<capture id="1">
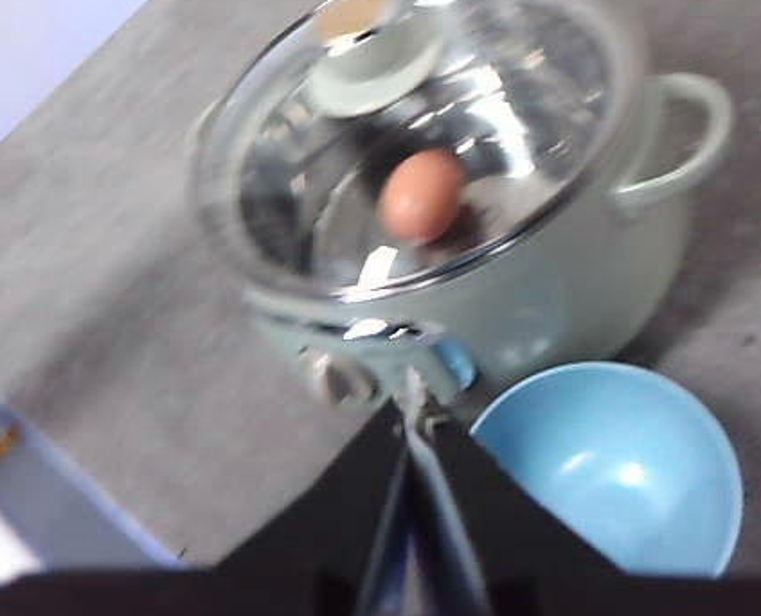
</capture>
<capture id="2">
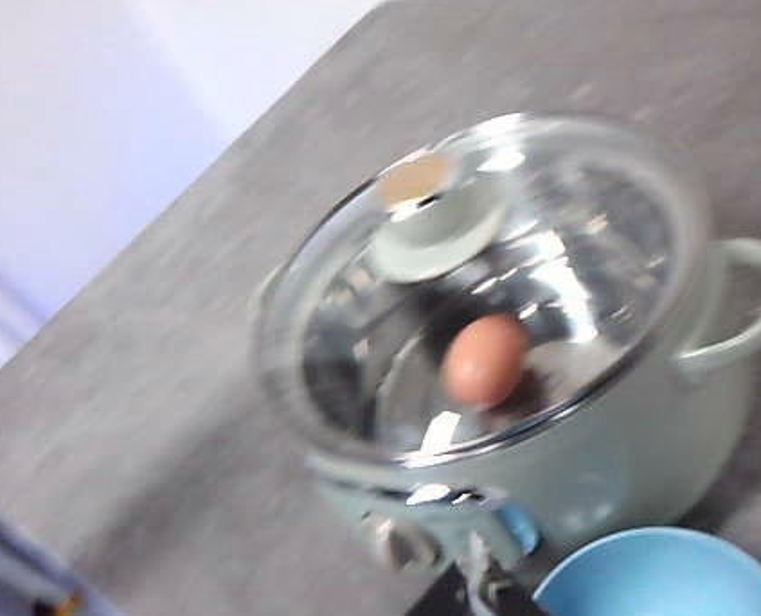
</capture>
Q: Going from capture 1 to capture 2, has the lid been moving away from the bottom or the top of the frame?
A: the top
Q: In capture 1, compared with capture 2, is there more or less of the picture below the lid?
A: more
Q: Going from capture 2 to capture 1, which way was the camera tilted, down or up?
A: down
